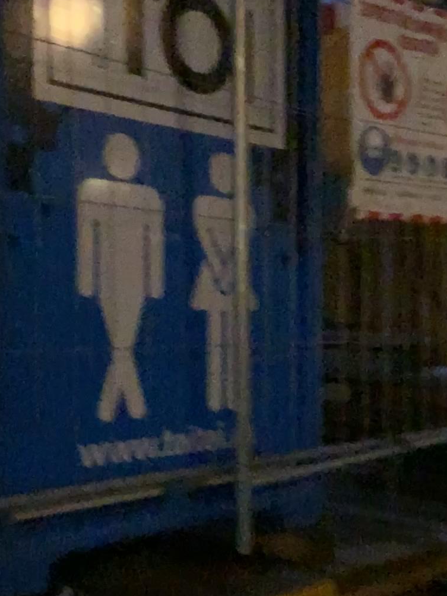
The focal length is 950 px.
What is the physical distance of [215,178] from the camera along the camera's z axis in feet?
7.66

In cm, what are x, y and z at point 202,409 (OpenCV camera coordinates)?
(-5, 27, 231)

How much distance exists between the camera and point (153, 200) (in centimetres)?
218

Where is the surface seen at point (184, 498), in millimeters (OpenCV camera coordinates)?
(-96, 493, 2309)

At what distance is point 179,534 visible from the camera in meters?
2.62

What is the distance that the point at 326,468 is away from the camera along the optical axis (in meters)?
2.51

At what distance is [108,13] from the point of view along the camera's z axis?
2.11 m

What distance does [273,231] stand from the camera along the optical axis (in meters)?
2.44

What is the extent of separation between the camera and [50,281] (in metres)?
1.99

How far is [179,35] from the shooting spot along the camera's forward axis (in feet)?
7.42

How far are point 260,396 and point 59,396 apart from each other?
0.62m

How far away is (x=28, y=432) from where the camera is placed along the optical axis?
6.36ft

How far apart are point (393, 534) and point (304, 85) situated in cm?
136

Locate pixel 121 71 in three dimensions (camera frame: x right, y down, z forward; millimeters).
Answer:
(-223, -497, 2130)
